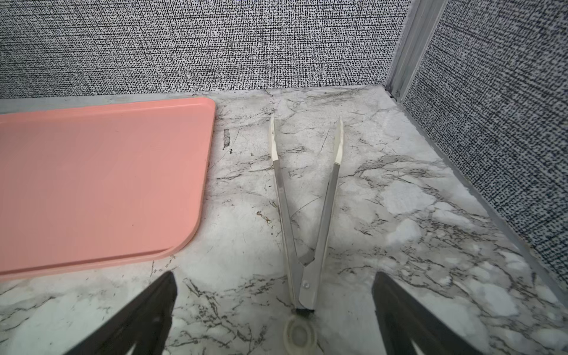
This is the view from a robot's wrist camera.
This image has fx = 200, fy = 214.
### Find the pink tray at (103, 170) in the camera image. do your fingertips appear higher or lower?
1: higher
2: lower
2

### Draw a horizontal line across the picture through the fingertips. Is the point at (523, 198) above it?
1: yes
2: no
1

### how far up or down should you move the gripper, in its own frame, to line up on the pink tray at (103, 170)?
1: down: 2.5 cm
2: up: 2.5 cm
1

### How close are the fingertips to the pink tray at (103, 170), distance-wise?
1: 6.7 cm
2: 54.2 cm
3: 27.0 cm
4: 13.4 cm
3

